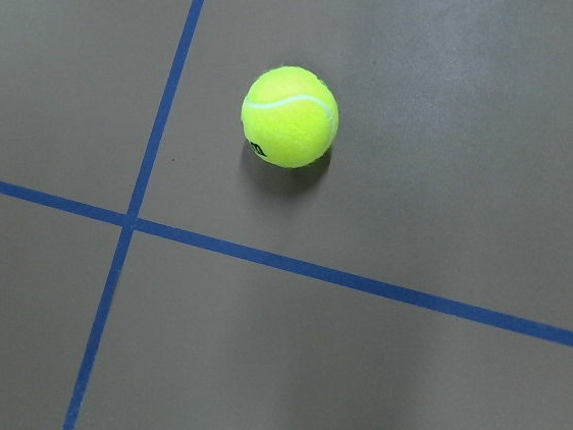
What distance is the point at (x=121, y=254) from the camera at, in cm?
37.7
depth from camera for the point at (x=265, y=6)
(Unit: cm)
38.2
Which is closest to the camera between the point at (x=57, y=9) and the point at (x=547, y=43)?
point at (x=547, y=43)
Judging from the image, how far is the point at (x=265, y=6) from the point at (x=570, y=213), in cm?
27.7
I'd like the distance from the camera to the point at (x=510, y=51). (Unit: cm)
34.5
